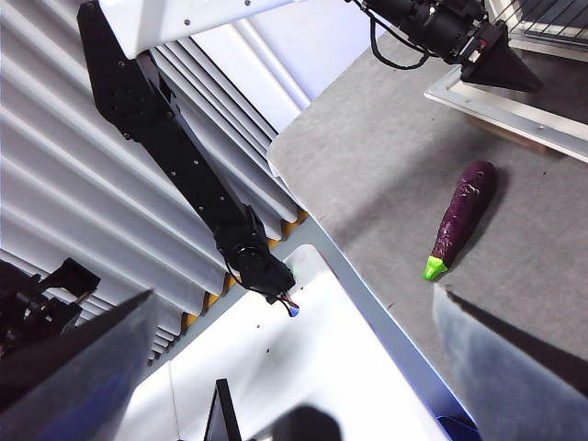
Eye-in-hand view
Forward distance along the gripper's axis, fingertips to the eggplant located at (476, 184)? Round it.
15in.
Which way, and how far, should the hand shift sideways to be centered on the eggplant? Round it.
8in right.
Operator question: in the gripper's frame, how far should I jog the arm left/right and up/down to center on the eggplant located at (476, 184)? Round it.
8in right, 3in down.
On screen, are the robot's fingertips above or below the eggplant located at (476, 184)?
Below.
